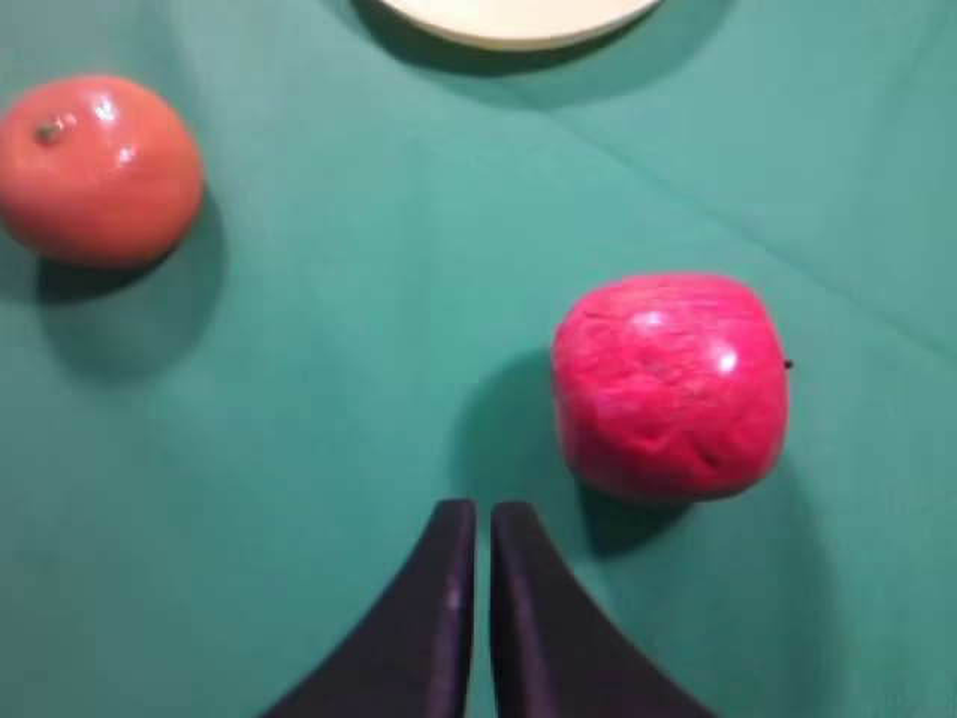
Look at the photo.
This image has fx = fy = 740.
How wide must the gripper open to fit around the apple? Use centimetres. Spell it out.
seven centimetres

